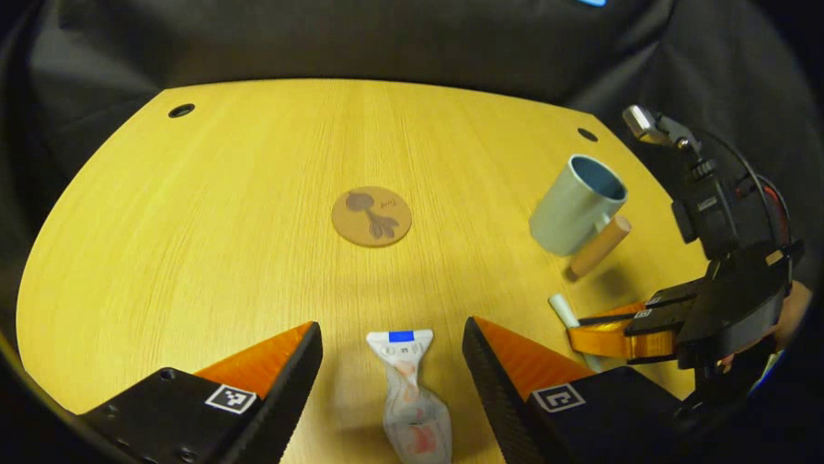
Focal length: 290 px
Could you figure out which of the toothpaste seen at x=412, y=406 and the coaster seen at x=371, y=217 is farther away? the coaster
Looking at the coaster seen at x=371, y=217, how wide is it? 8.0 centimetres
